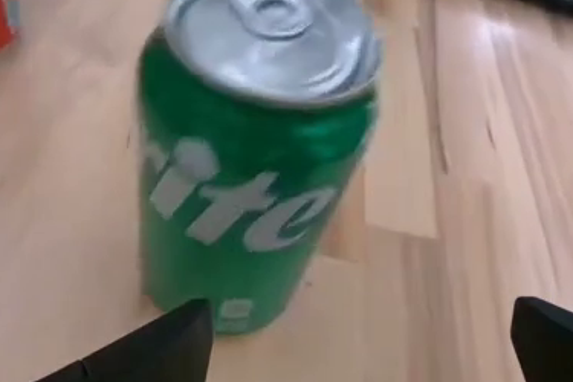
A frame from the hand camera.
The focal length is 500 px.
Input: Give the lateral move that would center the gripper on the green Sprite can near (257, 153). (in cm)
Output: 2.5 cm left
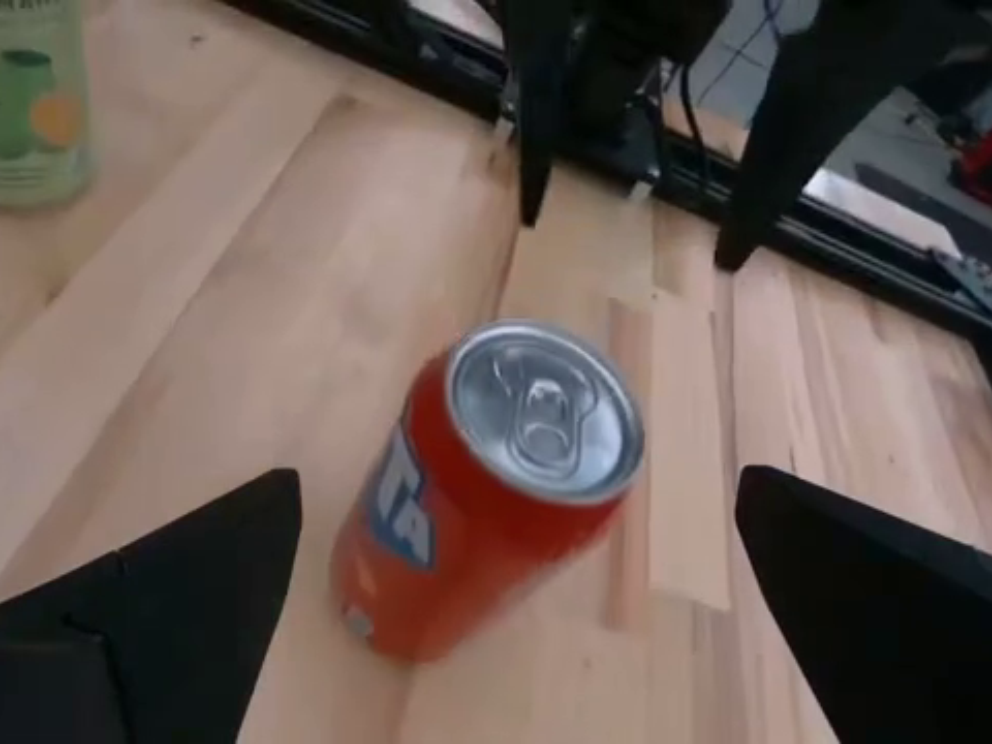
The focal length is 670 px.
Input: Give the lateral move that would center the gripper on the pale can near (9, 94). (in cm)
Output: 18.2 cm left
